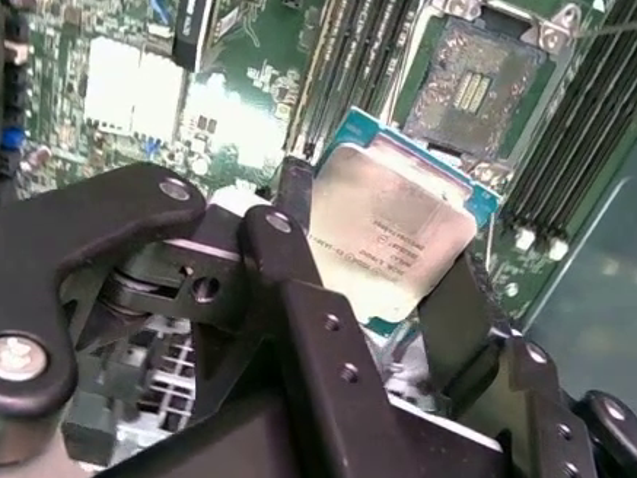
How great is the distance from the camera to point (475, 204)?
14.9 cm

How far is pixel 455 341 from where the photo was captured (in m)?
0.139

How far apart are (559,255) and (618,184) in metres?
0.048

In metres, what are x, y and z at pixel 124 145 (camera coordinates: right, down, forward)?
(-0.103, -0.049, 0.312)

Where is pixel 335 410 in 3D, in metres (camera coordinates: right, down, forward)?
(0.002, 0.022, 0.072)

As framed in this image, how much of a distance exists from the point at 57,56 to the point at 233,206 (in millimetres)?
215

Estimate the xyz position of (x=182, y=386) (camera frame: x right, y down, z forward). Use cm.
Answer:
(-8.1, 8.9, 34.2)

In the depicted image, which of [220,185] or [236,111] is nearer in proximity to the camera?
[236,111]

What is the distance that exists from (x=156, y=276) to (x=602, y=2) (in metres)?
0.255

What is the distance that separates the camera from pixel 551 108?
0.290 m

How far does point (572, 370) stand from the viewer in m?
0.290

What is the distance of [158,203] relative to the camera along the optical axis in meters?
0.103

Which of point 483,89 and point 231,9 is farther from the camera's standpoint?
point 483,89

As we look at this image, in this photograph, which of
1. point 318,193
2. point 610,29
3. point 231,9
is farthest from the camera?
point 610,29

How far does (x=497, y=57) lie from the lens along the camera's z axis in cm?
27.9

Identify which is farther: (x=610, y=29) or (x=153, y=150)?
(x=153, y=150)

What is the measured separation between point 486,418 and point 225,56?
0.230m

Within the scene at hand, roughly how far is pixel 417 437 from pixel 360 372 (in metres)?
0.015

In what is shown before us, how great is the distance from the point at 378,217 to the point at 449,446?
0.231 ft

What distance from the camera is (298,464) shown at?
0.070 metres

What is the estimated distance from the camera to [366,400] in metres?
0.077

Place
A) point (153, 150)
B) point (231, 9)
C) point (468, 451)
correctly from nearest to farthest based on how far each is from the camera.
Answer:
point (468, 451)
point (231, 9)
point (153, 150)

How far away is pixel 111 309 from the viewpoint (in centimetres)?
10.2
